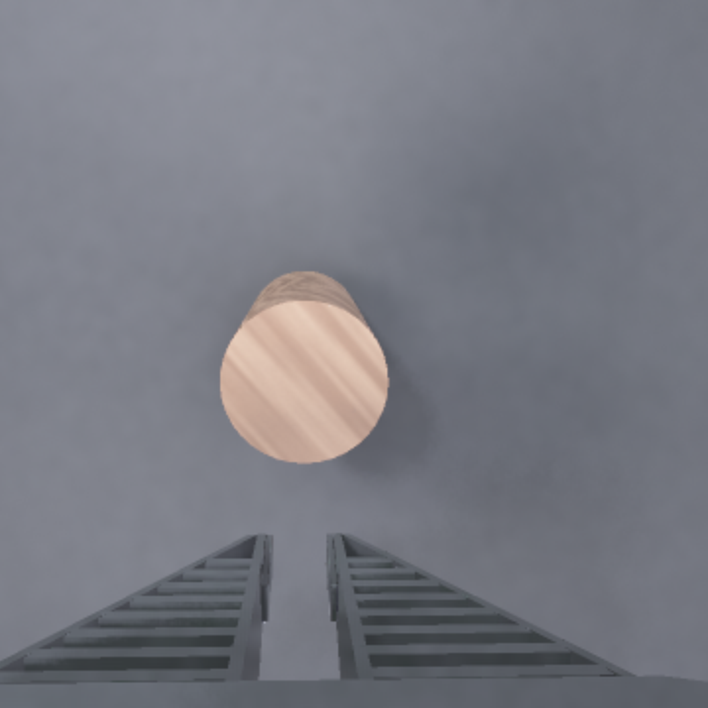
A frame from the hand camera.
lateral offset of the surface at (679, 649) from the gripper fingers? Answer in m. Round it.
Roughly 0.15m to the right.

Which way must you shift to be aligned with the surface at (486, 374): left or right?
For the surface at (486, 374), it's right.

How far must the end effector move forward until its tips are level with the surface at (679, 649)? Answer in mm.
The surface at (679, 649): 101mm.

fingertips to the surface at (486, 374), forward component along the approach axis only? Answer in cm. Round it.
About 10cm.

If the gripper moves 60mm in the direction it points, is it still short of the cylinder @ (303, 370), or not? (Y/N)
N

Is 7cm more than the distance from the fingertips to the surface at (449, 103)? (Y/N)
N

